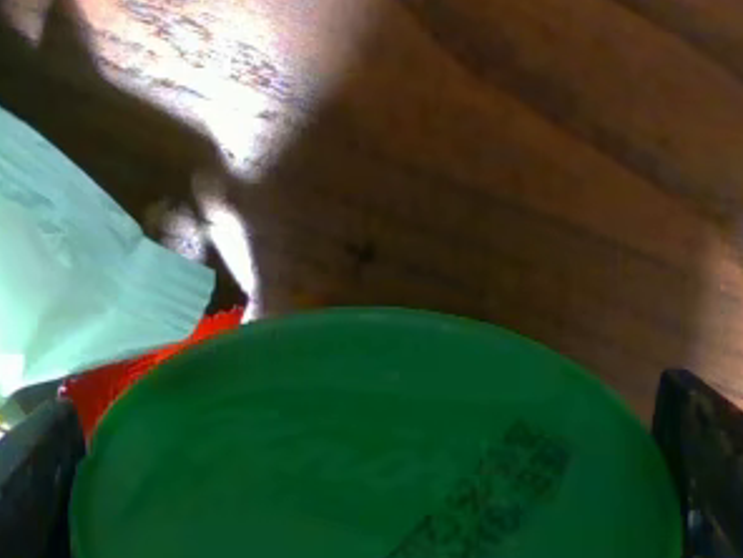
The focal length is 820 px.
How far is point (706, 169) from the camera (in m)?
0.110
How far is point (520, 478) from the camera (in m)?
0.084
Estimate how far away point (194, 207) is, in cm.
12.4
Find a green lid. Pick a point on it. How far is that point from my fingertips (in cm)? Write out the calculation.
Where the fingertips would meet: at (350, 459), depth ≈ 9.5 cm
Green lid: at (367, 463), depth ≈ 8.4 cm
Ahead = object depth - fingertip depth = 8.4 - 9.5 = -1.1 cm
Right of the fingertips ≈ 0.2 cm
Down from the fingertips ≈ -0.4 cm
Distance = sqrt(ahead^2 + right^2 + down^2) = sqrt((-1.1)^2 + 0.2^2 + (-0.4)^2) = 1.2 cm
